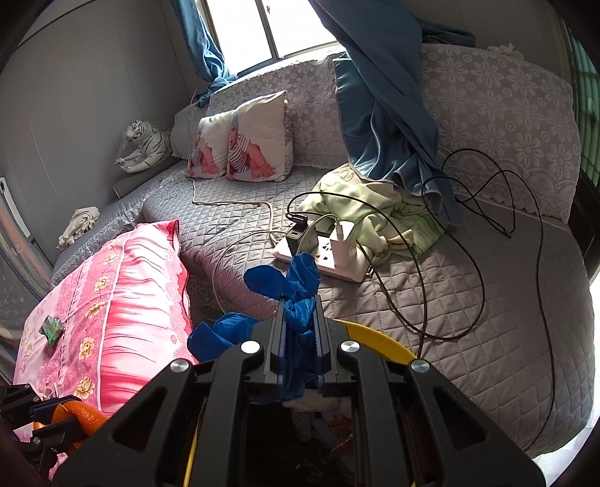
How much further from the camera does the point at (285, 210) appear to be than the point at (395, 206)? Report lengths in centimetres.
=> 19.7
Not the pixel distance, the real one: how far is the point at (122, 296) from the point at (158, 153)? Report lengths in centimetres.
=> 203.2
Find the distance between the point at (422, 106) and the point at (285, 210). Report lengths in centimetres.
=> 51.9
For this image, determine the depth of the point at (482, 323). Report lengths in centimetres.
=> 26.0
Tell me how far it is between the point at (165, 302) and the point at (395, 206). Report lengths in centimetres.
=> 51.6
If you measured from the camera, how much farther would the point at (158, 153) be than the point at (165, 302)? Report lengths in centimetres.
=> 140.4
